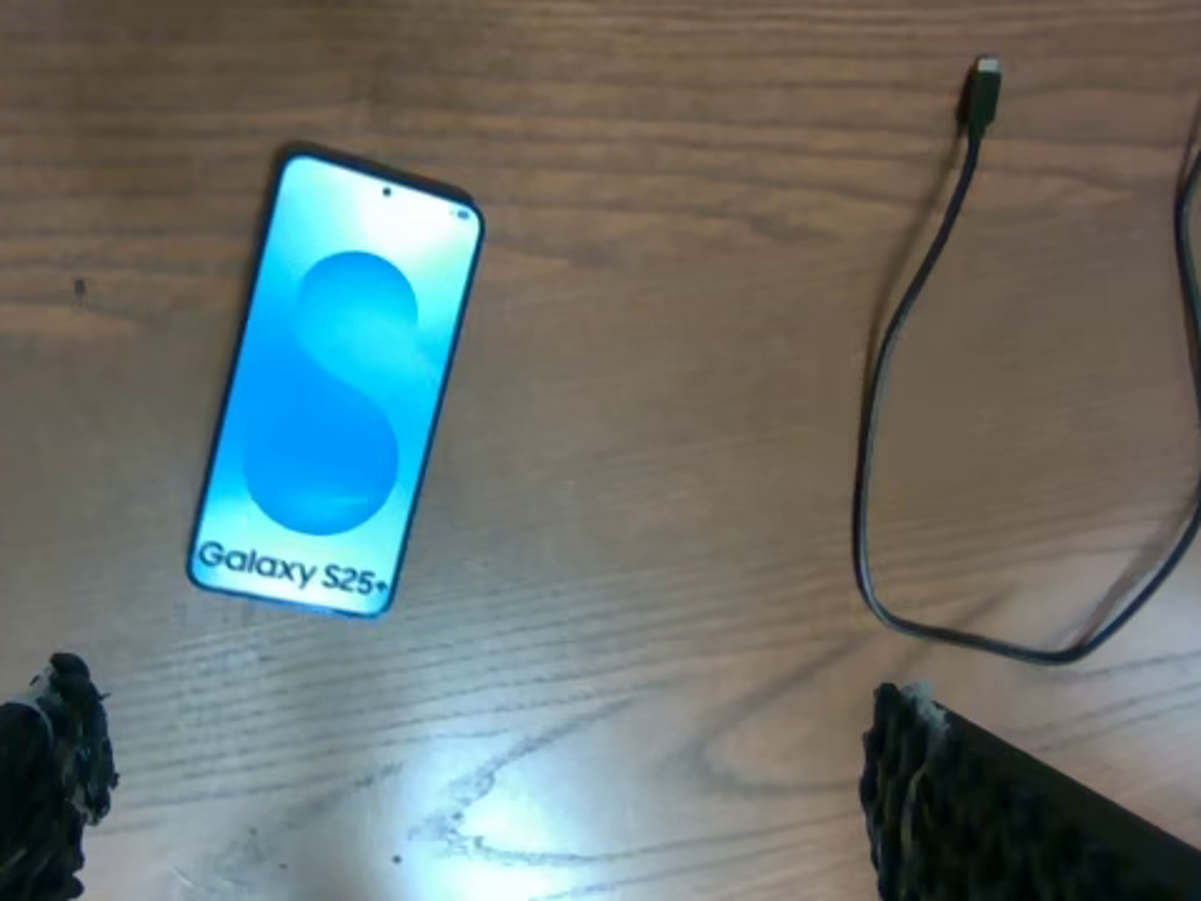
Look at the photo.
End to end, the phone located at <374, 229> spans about 0.16m.
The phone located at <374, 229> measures 0.07m across.
